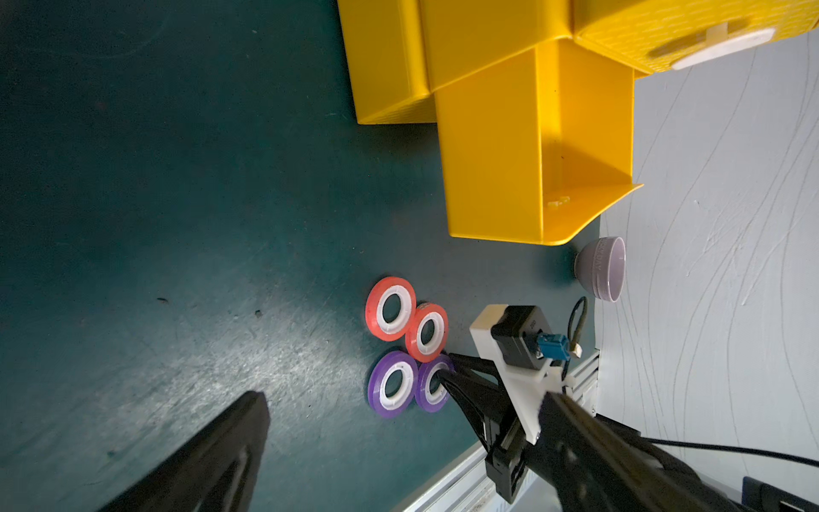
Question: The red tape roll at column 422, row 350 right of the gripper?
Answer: yes

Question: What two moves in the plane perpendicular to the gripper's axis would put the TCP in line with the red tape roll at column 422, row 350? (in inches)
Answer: 0.6 inches right, then 4.5 inches down

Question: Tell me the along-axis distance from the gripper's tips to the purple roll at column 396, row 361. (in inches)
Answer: 4.7 inches

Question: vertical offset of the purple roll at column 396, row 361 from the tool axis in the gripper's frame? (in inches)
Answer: 4.2 inches down

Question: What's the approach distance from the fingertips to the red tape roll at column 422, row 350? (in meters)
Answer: 0.138 meters

